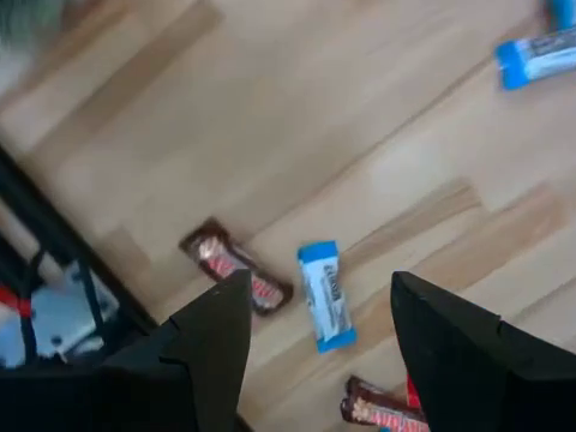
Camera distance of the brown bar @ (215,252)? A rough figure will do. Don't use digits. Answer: Thirty centimetres
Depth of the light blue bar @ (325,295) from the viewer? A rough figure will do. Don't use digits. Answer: Thirty-one centimetres
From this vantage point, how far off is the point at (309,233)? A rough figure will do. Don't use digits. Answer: Thirty-two centimetres
